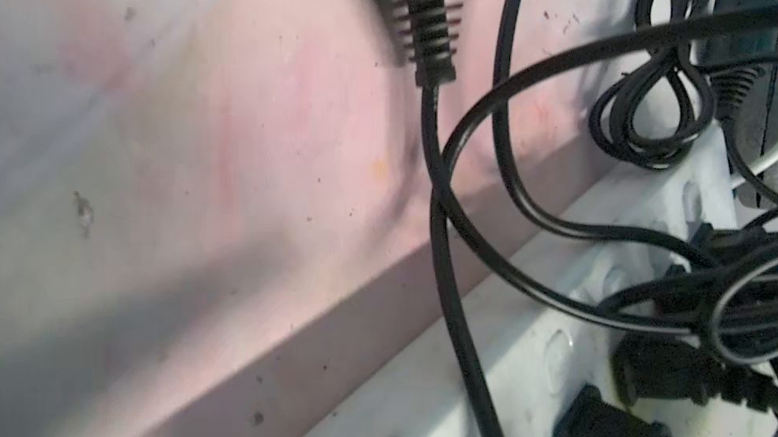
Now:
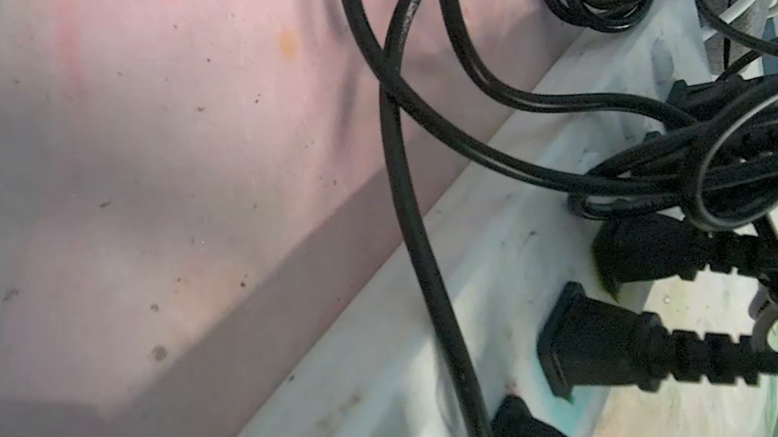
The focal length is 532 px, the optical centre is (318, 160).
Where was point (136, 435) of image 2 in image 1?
out of view
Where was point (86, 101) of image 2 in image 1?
[230, 209]
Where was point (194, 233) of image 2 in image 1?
[294, 322]
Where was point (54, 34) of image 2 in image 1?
[216, 157]
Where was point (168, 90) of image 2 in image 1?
[288, 203]
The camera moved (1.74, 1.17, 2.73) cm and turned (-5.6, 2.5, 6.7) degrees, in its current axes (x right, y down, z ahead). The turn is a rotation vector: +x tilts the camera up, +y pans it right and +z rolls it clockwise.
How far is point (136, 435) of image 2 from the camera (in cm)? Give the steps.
In image 1: out of view, so can't triangulate
Depth ≈ 10.1 cm
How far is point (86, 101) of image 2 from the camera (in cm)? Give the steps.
In image 1: (230, 209)
Lens distortion: small
Corrected for the turn = (230, 209) rotated by (5.6, -2.5, -6.7) degrees = (210, 168)
Parallax in x = 210 − 86 = 124 px
Pixels from centre = 210 − 318 = -108 px
Depth = (focal length × move right − pixels from centre × move ahead) ÷ parallax = (532 × 1.74 − (-108) × 2.73) ÷ 124 = (925.68 − (-294.84)) ÷ 124 = 1220.52 ÷ 124 = 9.8 cm
